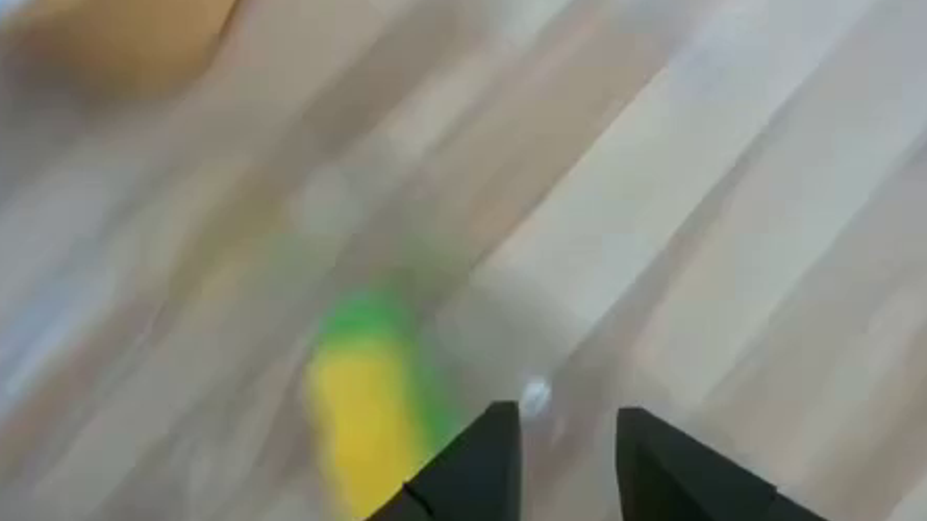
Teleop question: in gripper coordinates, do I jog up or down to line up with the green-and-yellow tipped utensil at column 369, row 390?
down
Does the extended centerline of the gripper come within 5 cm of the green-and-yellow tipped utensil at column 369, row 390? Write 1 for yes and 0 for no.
0
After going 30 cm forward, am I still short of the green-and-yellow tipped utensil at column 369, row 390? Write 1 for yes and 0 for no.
0
